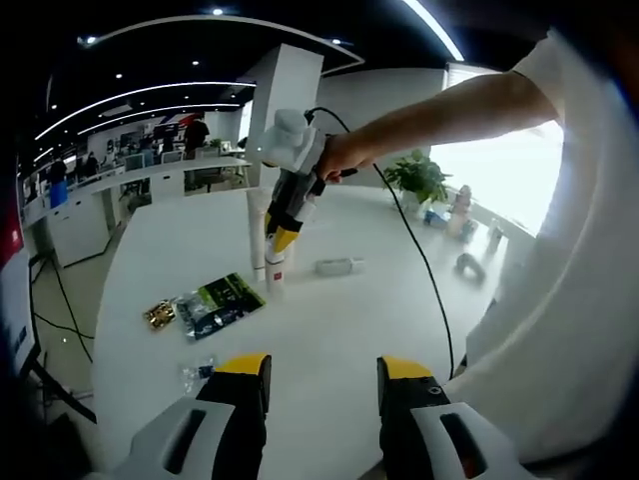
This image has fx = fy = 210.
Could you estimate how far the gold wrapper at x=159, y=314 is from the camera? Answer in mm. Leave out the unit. 283
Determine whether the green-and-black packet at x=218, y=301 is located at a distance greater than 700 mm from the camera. No.
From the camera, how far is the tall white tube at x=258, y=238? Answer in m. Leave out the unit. 0.365
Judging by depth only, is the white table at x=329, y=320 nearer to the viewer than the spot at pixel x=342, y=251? Yes.
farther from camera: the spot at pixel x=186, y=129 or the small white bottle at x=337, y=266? spot at pixel x=186, y=129
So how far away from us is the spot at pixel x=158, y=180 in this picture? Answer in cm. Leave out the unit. 157.5
